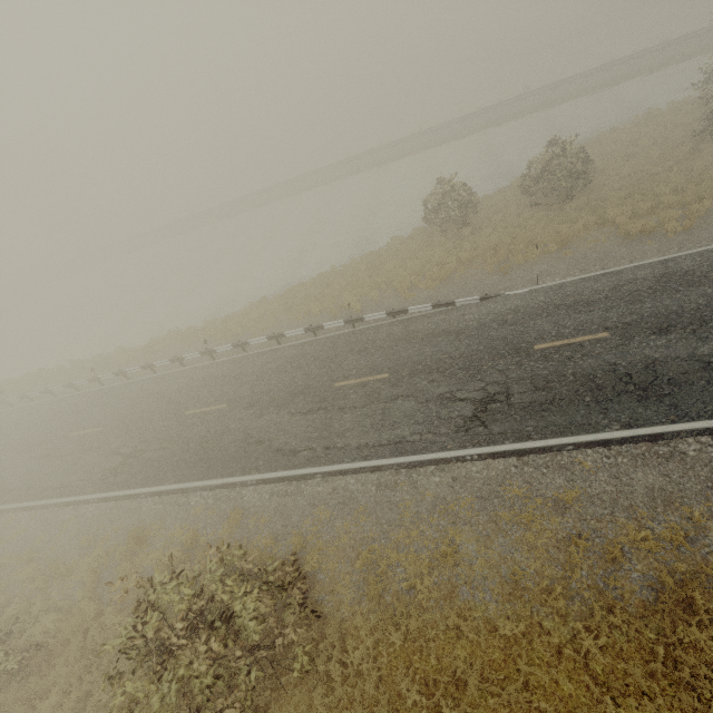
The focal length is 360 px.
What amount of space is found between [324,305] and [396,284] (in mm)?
4066

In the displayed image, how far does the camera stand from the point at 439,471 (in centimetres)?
1041

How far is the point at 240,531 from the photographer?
36.8 feet

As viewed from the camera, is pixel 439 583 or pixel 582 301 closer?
pixel 439 583

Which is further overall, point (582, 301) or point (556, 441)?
point (582, 301)

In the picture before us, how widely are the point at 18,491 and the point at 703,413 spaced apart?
84.7 feet

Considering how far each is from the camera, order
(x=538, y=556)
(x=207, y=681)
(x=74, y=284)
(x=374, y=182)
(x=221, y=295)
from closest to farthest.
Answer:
1. (x=207, y=681)
2. (x=538, y=556)
3. (x=221, y=295)
4. (x=374, y=182)
5. (x=74, y=284)

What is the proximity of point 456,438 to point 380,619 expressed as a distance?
508cm

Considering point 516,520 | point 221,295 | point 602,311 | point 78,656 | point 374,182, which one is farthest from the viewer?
point 374,182

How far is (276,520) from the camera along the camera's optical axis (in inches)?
435

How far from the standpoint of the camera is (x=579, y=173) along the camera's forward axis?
17.5m

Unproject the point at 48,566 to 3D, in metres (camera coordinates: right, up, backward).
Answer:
(-10.58, -7.22, -12.25)

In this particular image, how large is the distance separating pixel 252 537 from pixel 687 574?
1048 centimetres

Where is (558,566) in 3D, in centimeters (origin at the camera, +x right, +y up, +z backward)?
(448, -465, -790)

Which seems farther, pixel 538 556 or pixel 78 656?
pixel 78 656

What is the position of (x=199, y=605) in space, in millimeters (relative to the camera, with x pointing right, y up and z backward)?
(-3053, -4856, -6953)

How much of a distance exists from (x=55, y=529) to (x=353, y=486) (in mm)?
12504

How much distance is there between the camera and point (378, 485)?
10766 mm

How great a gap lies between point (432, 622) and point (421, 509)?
250 cm

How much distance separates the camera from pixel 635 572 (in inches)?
292

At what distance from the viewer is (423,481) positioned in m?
10.4
